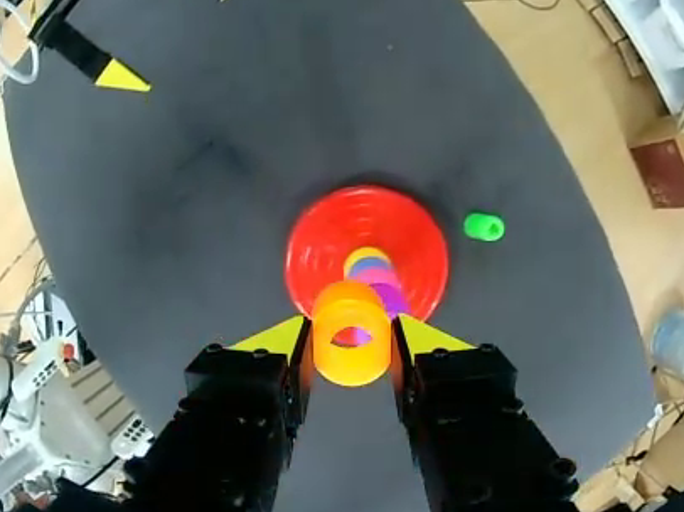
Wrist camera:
<question>What's the distance from my viewpoint to the spot at pixel (568, 48)?
1. 1.530 meters
2. 0.455 meters
3. 1.022 meters
4. 0.682 meters</question>
<answer>3.</answer>
<question>Report the point-to-point distance between the spot at pixel (265, 147) and the spot at pixel (568, 48).
1. 0.822 meters
2. 1.362 meters</question>
<answer>2.</answer>
<question>i need the depth for the spot at pixel (381, 277)
1. 0.553 meters
2. 1.103 meters
3. 0.277 meters</question>
<answer>3.</answer>
<question>Camera-to-spot at pixel (339, 74) range?
1. 0.695 meters
2. 1.361 meters
3. 2.665 meters
4. 0.355 meters</question>
<answer>4.</answer>
<question>How far is the spot at pixel (454, 17) from me, looking through this camera?
1. 0.209 meters
2. 0.337 meters
3. 0.080 meters
4. 0.130 meters</question>
<answer>2.</answer>
<question>Please estimate how far the spot at pixel (381, 277) lies from the spot at pixel (339, 74).
1. 0.057 meters
2. 0.115 meters
3. 0.230 meters
4. 0.029 meters</question>
<answer>3.</answer>
<question>What's the camera depth reading for the spot at pixel (214, 368)?
1. 0.137 meters
2. 0.087 meters
3. 0.338 meters
4. 0.216 meters</question>
<answer>2.</answer>
